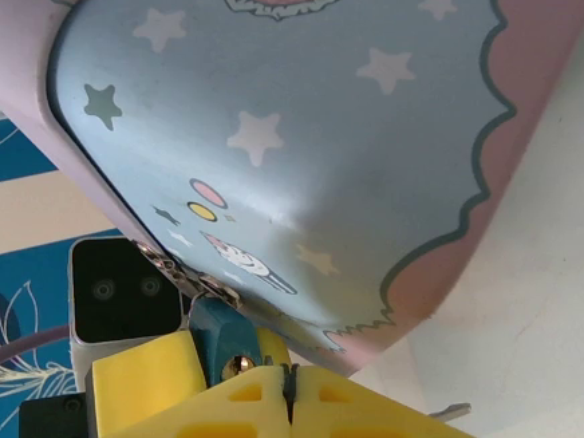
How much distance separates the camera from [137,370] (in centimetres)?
12.6

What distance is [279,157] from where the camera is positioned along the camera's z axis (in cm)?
7.2

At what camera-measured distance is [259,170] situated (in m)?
0.073

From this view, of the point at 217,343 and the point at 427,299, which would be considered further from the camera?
the point at 217,343

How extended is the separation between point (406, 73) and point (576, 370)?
0.584ft

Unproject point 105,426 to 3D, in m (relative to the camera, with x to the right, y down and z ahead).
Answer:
(-0.044, 0.048, 0.123)

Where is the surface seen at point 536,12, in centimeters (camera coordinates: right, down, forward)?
(3.5, -2.9, 7.4)

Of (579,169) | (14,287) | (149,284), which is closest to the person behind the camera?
(579,169)

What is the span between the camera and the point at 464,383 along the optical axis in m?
0.309

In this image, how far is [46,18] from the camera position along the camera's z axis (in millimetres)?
76

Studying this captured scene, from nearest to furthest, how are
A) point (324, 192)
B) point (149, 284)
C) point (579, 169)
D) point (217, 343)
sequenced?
point (324, 192), point (217, 343), point (579, 169), point (149, 284)

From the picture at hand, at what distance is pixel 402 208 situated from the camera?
7.0cm

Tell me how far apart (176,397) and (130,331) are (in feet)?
0.309

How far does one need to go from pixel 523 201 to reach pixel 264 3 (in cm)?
16.8

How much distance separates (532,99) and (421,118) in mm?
16

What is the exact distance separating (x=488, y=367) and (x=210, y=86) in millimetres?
249

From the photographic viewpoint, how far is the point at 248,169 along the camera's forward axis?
0.074m

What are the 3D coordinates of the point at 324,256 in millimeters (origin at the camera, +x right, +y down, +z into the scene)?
(5, 5, 77)

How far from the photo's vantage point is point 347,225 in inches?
2.83

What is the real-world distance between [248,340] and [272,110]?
0.066 meters

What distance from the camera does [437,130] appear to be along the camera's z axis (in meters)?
0.070

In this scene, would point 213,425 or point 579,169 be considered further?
point 579,169
